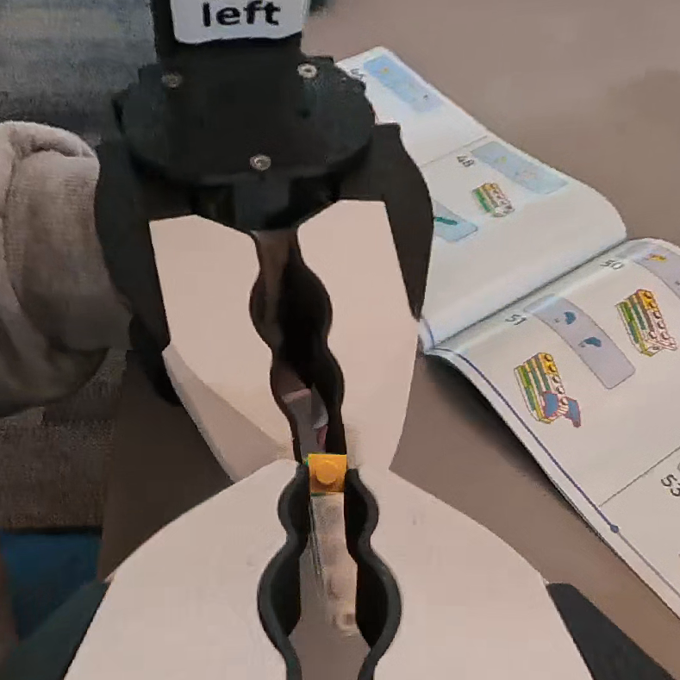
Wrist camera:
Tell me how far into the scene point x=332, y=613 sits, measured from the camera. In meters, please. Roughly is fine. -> The camera is 0.14m from point x=332, y=613.
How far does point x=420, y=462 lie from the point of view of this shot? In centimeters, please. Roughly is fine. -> About 28cm.
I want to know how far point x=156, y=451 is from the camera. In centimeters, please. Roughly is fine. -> Maybe 28cm.
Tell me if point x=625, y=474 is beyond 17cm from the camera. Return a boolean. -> True
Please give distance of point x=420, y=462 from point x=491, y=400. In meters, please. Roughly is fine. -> Best guess: 0.04m.
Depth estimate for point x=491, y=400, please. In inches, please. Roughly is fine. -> 11in.
